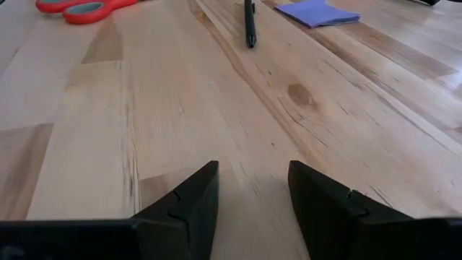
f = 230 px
### To avoid a collision with the scissors at (84, 11), should the gripper sidestep left or right?
right

### Determine whether a 9 centimeters forward translation of the gripper leaves the fingertips short of the point level with the scissors at (84, 11). Reply YES or NO.
YES

### what vertical direction in the picture gets the gripper away from the scissors at (84, 11), down or up?
down

### The black pen at (249, 28) is fixed in place; which horizontal direction should the scissors at (84, 11) be shifted to reach it?
right

### Can you tell me whether moving the gripper 8 centimeters forward would bring its fingertips beyond the black pen at (249, 28)? Reply YES or NO.
NO

